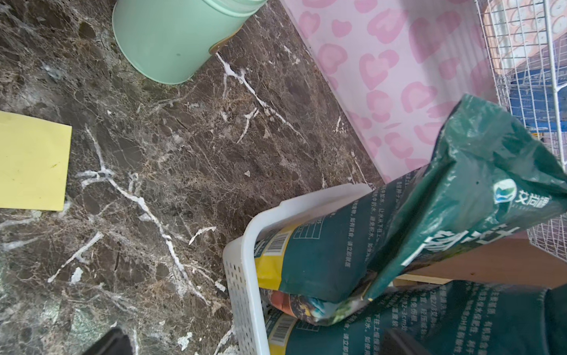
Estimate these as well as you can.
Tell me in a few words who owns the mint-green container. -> Can't tell from the photo.
What distance is the mint-green cup at pixel (188, 17) from the camera at? -> 0.228 metres
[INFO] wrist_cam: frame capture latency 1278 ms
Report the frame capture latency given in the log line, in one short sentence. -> The frame capture latency is 1278 ms.
Depth reading at the yellow sticky note at pixel (3, 156)? -> 0.202 metres
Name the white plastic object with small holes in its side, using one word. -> Basket
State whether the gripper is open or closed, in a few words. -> It is open.
